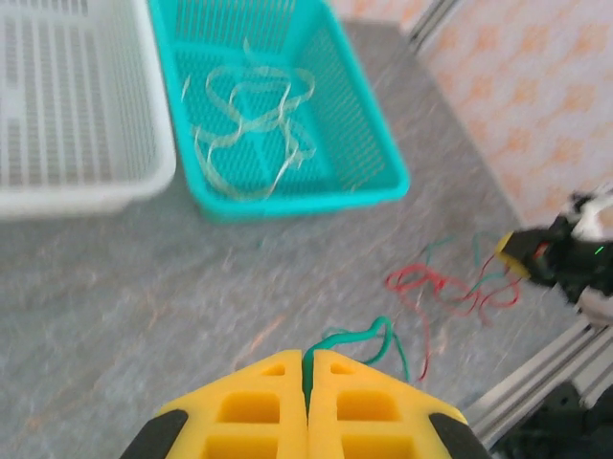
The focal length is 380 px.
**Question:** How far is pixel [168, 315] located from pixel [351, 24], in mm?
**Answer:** 670 mm

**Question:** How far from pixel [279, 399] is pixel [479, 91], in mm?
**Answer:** 898 mm

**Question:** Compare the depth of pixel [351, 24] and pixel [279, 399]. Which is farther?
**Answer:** Pixel [351, 24]

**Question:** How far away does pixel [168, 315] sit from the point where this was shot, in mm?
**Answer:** 375 mm

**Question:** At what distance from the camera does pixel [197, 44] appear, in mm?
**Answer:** 535 mm

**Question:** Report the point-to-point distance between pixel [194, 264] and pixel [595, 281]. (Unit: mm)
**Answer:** 434 mm

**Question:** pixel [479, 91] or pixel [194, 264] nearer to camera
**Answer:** Pixel [194, 264]

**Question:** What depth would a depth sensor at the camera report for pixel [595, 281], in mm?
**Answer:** 404 mm

